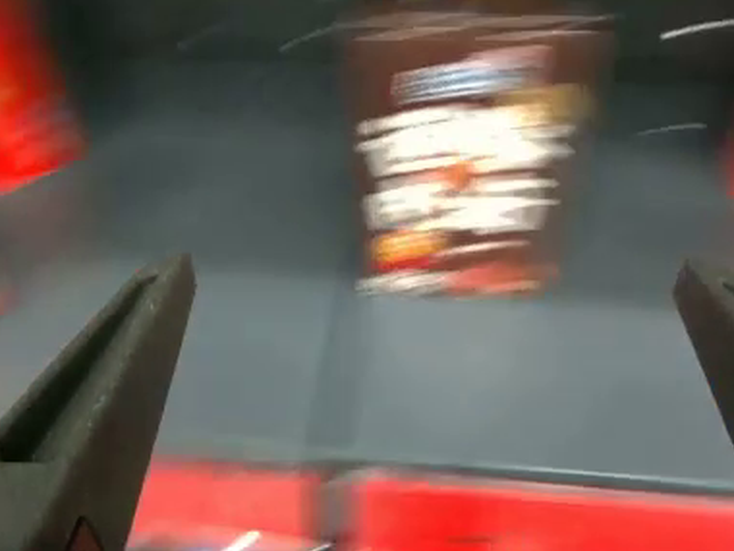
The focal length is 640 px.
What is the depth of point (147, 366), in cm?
9.7
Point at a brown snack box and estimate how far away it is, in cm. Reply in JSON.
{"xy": [472, 68], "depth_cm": 25.0}
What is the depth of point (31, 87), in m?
0.423
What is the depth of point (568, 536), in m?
0.267
